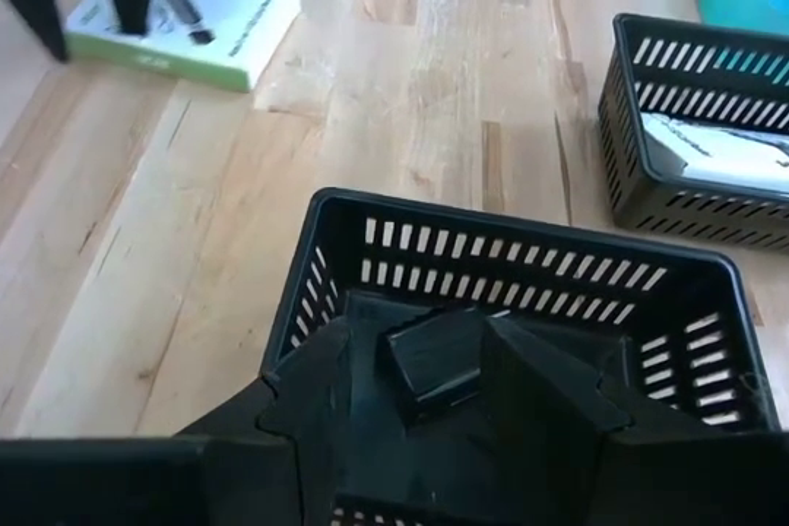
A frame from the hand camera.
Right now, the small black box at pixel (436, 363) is 64 mm from the gripper tips.
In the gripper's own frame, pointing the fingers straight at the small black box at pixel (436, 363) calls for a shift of 9 mm right and 38 mm down.
